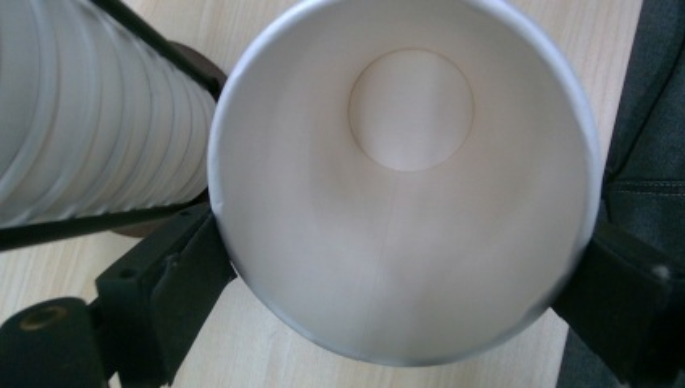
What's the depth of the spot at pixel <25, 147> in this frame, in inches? 3.3 in
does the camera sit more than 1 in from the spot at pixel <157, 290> yes
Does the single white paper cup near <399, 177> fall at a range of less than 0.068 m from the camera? no
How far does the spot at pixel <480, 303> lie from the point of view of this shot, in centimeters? 8.2 cm
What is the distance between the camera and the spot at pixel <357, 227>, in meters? 0.108 m
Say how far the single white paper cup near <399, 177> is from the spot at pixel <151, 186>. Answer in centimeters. 9.7 cm
